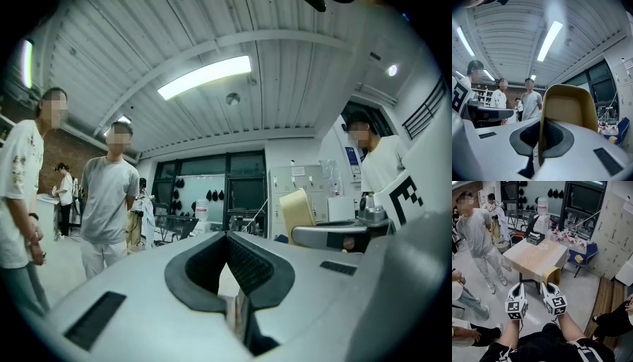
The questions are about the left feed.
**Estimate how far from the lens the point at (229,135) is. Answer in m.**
About 3.010 m.

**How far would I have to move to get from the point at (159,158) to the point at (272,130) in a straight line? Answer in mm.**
They're about 4257 mm apart.

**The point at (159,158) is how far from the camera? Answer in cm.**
It's roughly 392.8 cm from the lens.

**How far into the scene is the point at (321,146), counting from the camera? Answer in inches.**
Roughly 91.5 in.

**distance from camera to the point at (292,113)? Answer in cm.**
Its depth is about 207.7 cm.

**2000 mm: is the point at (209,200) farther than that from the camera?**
Yes

